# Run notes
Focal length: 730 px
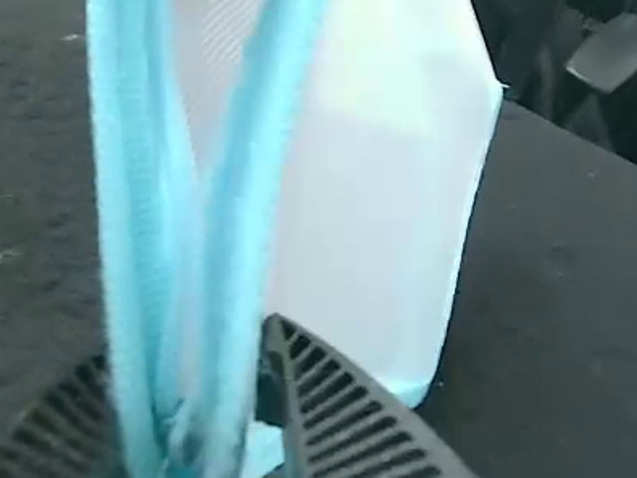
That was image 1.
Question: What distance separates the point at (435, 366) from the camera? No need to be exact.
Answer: Roughly 0.27 m

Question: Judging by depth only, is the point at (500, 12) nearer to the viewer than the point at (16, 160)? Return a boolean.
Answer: False

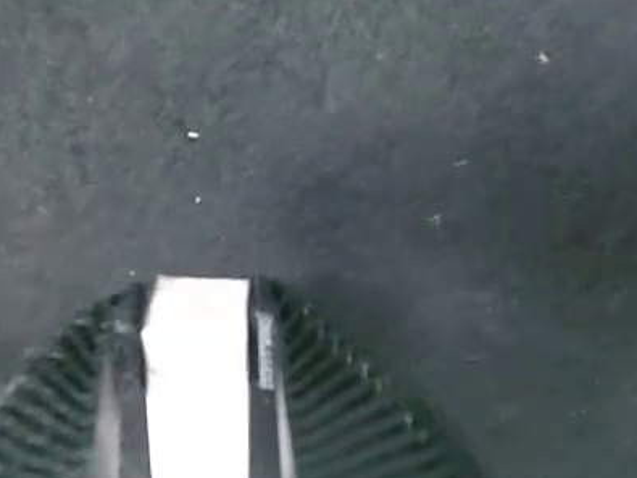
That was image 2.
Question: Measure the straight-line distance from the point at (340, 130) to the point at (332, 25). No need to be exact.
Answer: Roughly 0.02 m

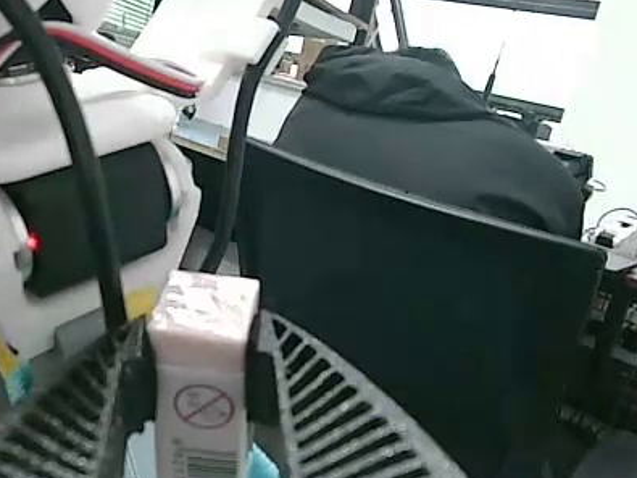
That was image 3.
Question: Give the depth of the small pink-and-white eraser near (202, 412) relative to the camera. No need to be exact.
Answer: Roughly 0.13 m

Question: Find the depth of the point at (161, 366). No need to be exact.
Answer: Roughly 0.12 m

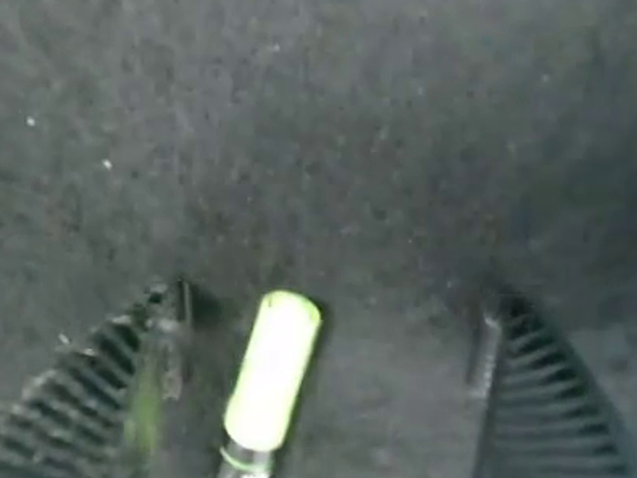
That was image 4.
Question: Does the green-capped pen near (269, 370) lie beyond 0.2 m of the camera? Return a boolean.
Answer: False

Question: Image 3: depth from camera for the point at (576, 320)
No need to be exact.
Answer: Roughly 0.67 m

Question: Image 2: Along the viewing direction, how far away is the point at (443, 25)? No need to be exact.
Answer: Roughly 0.12 m

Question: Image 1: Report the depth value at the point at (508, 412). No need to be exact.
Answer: Roughly 0.27 m

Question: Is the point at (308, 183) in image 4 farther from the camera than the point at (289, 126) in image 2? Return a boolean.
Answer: False

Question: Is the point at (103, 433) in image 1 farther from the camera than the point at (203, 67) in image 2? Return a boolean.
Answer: False

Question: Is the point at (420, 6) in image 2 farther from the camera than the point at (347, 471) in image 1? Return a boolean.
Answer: True

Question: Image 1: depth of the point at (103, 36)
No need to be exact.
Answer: Roughly 0.11 m

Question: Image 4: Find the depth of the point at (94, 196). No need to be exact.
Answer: Roughly 0.11 m

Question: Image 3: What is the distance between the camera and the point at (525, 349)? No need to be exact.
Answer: Roughly 0.70 m

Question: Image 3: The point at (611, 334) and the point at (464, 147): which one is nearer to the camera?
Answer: The point at (464, 147)

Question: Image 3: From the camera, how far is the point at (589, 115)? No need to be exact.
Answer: Roughly 2.20 m

